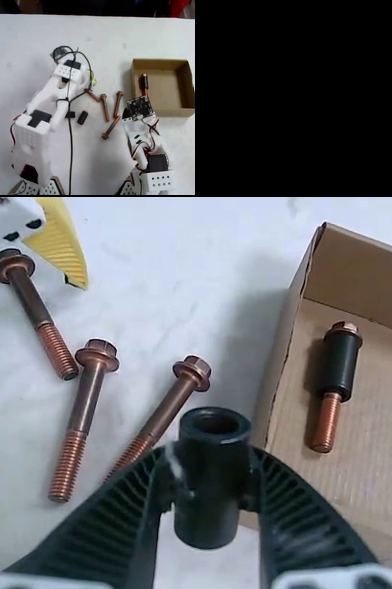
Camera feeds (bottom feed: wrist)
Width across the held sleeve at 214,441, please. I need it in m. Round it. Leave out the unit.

0.02

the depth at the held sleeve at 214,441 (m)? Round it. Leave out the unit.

0.11

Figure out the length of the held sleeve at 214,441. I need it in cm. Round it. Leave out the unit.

4

